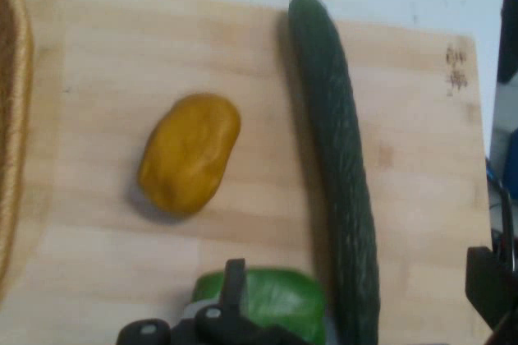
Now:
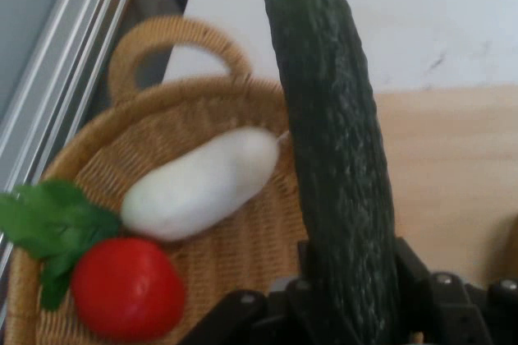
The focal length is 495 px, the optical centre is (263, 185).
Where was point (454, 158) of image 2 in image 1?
[142, 55]
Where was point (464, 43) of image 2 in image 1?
out of view
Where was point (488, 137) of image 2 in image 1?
[177, 43]
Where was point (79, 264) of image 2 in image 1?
out of view
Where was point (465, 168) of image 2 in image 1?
[149, 66]
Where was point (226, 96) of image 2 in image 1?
out of view
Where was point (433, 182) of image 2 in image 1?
[116, 74]
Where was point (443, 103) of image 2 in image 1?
[147, 5]
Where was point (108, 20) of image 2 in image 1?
out of view
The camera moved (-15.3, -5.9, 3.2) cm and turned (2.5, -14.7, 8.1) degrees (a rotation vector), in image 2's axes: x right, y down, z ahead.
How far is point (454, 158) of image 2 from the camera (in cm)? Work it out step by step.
Match in image 1: (142, 55)
Lens distortion: small
With the camera's turn undone = (142, 55) rotated by (-2.5, 14.7, -8.1) degrees = (257, 90)
Parallax in x = 257 - 454 = -197 px
Pixels from centre = 257 - 263 = -6 px
Depth = (focal length * move right - pixels from centre * move ahead) / parallax = (495 * (-15.3) - (-6) * 3.2) / (-197) = (-7573.5 - (-19.2)) / (-197) = -7554.3 / (-197) = 38.3 cm
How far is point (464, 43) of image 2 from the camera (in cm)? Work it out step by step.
Match in image 1: out of view, so can't triangulate
Depth ≈ 43.7 cm
